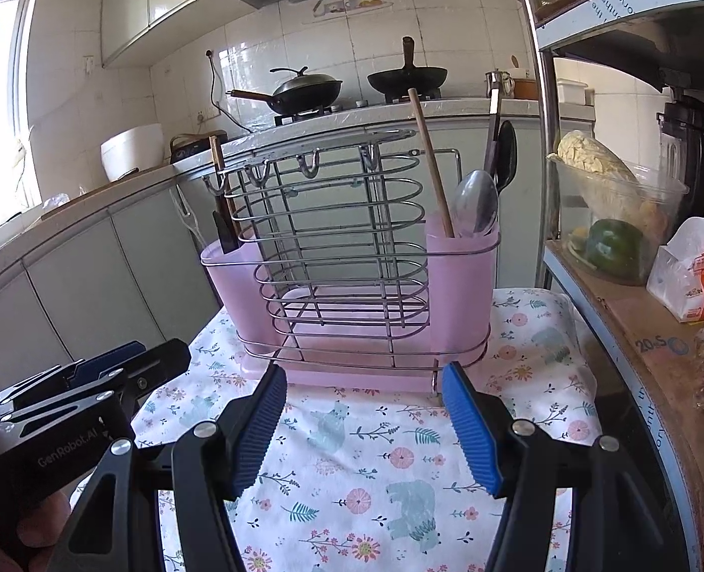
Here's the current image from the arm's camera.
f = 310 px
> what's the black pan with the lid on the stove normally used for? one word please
cooking
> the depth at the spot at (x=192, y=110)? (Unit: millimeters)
~1415 millimetres
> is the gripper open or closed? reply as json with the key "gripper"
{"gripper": "open"}
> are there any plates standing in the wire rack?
no, there are no plates in it
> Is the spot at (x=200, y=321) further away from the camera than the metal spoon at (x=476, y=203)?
yes
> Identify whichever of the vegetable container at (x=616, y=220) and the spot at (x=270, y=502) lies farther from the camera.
the vegetable container at (x=616, y=220)
